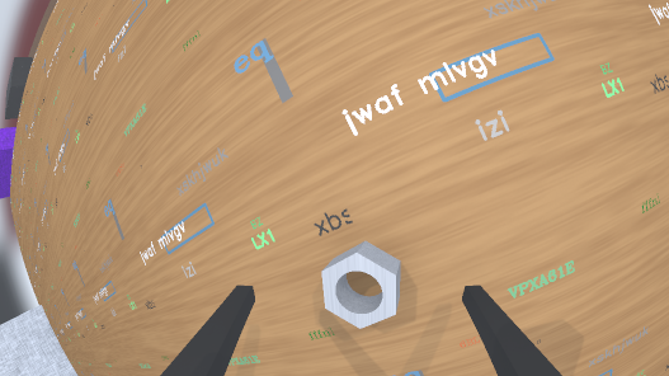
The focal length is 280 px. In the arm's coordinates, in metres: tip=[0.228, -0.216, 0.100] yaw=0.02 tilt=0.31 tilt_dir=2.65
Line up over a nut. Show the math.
Nut: at (354, 301)
Spot straight below the gripper: (372, 271)
Error right in the image ≈ -0.006 m
Error up in the image ≈ -0.013 m
Image right, in the arm's axes = (cos(yaw), sin(yaw)) = (cos(0.02), sin(0.02)) = (1.000, 0.020)
Image up, in the arm's axes = (-sin(yaw), cos(yaw)) = (-0.020, 1.000)
Move = error right × image right + error up × image up = -0.006 × (1.000, 0.020) + (-0.013) × (-0.020, 1.000) = (-0.006, -0.013) m
New position = tip + move = (0.228, -0.216) + (-0.006, -0.013) = (0.222, -0.229) m
Distance to move = √((-0.006)² + (-0.013)²) = 0.014 m
Lined up before the move (within 0.02 m)? 0.014 < 0.02, so yes
